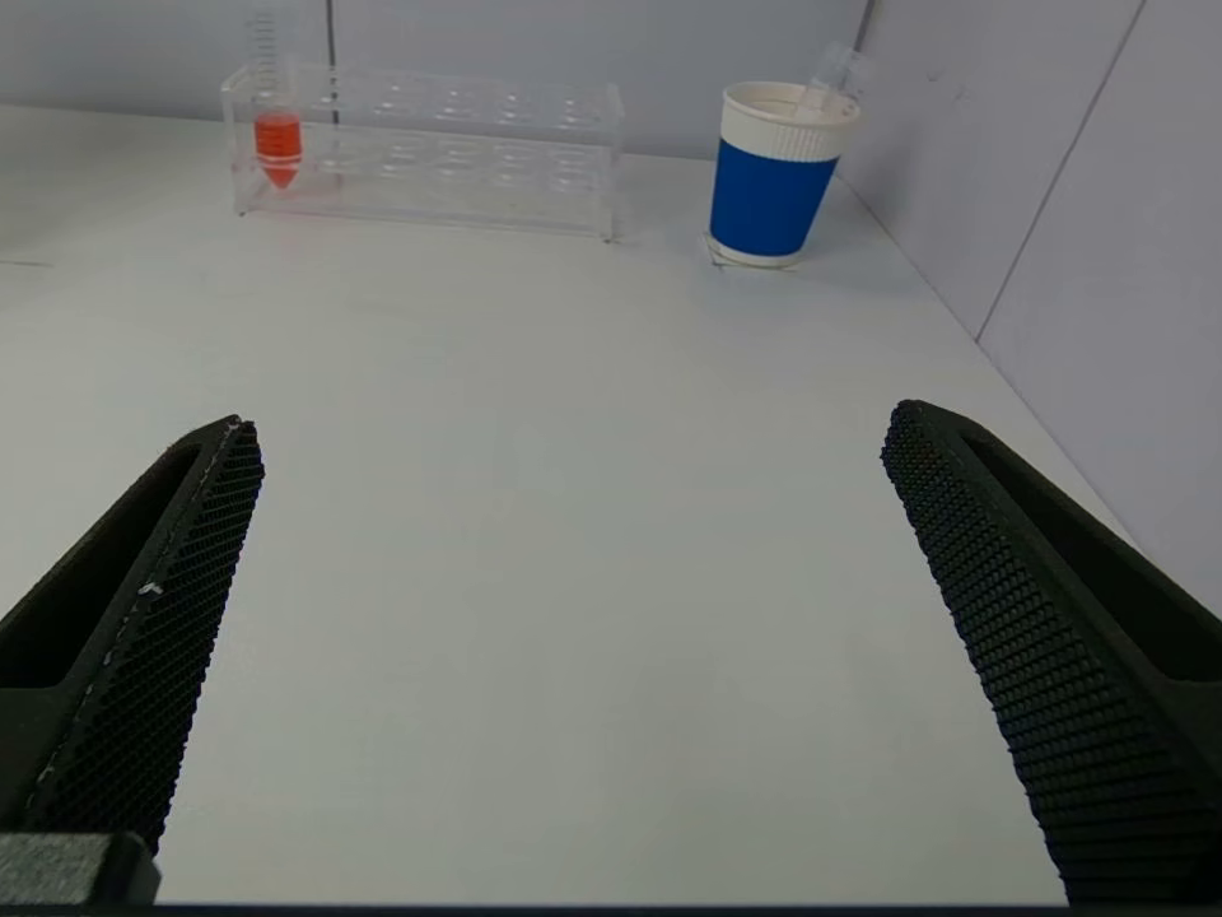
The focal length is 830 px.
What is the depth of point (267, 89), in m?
0.538
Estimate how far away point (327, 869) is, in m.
0.209
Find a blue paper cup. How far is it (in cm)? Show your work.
Position in the image: (777, 148)
Edges: (772, 267), (793, 84)
Apparent size = sqrt((793 - 772)^2 + (267 - 84)^2) = 184 px
Physical size ≈ 11.0 cm
Distance = focal length * physical size / apparent size = 830 * 11.0 / 184 = 49.6 cm
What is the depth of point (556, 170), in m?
0.587
